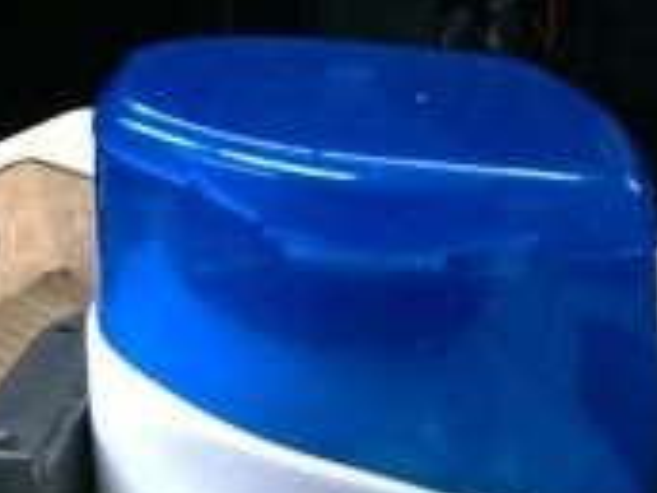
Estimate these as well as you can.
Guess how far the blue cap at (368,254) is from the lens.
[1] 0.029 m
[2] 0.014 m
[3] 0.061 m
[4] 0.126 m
3
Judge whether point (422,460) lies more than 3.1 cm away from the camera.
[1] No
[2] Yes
2
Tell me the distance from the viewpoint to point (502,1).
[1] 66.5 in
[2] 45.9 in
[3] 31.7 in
1
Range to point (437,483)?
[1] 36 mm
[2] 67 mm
2
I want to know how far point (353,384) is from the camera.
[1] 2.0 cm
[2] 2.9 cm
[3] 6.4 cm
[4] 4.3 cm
3
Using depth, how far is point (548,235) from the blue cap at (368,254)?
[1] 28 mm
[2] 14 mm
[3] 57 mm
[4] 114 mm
2
